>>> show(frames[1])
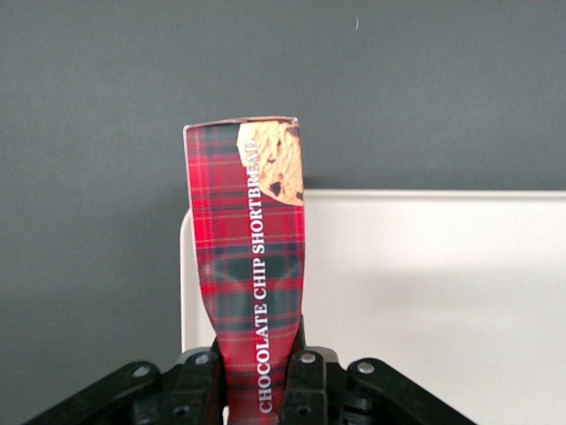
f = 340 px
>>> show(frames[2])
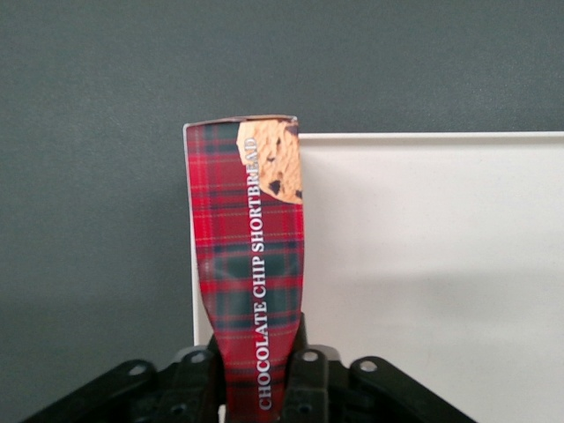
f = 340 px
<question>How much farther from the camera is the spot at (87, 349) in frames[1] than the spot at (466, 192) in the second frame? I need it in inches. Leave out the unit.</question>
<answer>1.4</answer>
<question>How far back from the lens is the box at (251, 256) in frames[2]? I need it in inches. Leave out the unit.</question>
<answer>4.9</answer>
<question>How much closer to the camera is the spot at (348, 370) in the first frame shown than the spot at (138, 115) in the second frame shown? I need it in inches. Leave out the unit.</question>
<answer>3.7</answer>
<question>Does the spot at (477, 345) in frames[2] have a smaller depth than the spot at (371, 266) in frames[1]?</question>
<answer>yes</answer>
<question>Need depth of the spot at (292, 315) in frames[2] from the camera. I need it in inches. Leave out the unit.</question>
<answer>5.0</answer>
